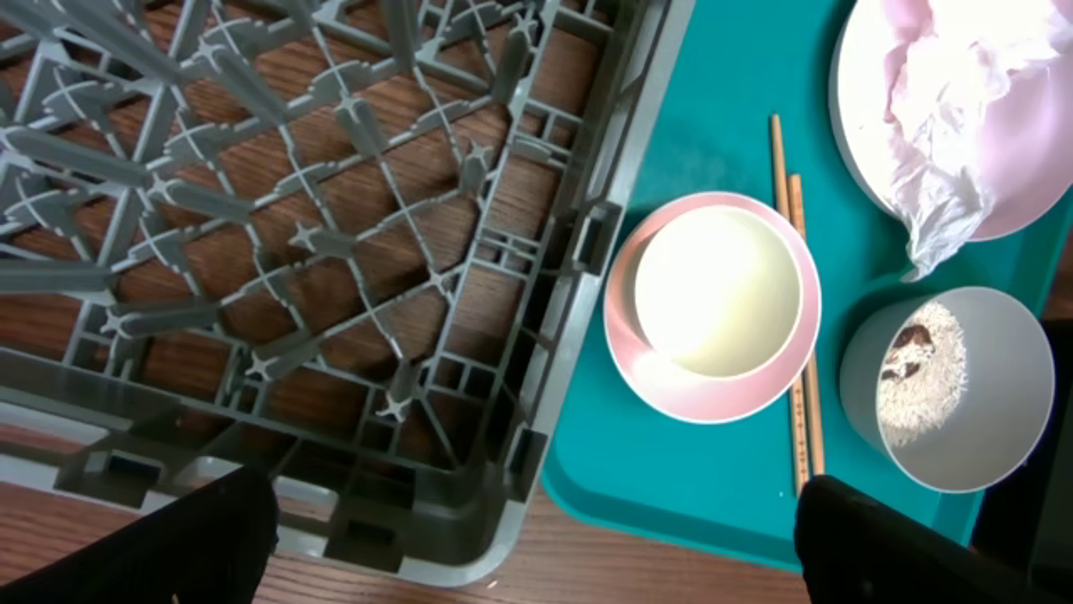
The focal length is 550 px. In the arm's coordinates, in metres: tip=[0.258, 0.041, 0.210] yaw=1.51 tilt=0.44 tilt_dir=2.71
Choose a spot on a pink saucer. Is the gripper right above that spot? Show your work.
Pink saucer: at (698, 400)
Where the gripper would land: (471, 348)
Error right in the image ~ 0.116 m
Error up in the image ~ -0.024 m
Image right, in the arm's axes = (cos(yaw), sin(yaw)) = (cos(1.51), sin(1.51)) = (0.061, 0.998)
Image up, in the arm's axes = (-sin(yaw), cos(yaw)) = (-0.998, 0.061)
Move = error right * image right + error up * image up = 0.116 * (0.061, 0.998) + (-0.024) * (-0.998, 0.061) = (0.031, 0.114) m
Goal = tip + move = (0.258, 0.041) + (0.031, 0.114) = (0.289, 0.155) m
Length of the move = sqrt(0.031**2 + 0.114**2) = 0.118 m
Lined up (within 0.02 m)? 0.118 >= 0.02, so no
